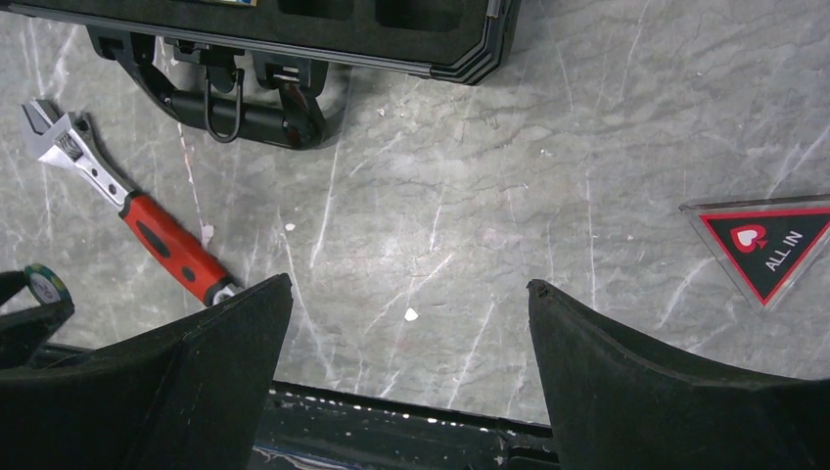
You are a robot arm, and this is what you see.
<question>What's the distance between the gripper's fingertips and the green poker chip?</question>
<answer>27.6 cm.</answer>
<question>distance left right from fingers to the red-handled wrench?</question>
<answer>Left: 29.0 cm.</answer>
<question>How much reach is still needed along the approach axis to get level with the red-handled wrench?</question>
<answer>19.5 cm.</answer>
